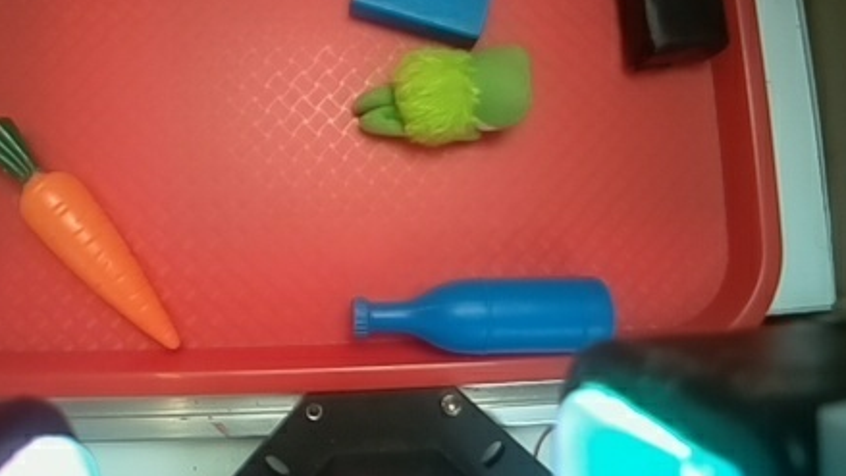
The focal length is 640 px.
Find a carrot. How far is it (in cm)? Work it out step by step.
Position in the image: (87, 239)
Opposite edges: (58, 257), (105, 214)
Size in the image = √((105 - 58)² + (257 - 214)²) = 64 px
Physical size ≈ 3.0 cm
Depth = focal length · physical size / size in the image = 640 · 3.0 / 64 = 30.0 cm
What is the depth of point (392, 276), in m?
0.31
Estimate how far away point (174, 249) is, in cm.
31.1
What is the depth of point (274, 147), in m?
0.32
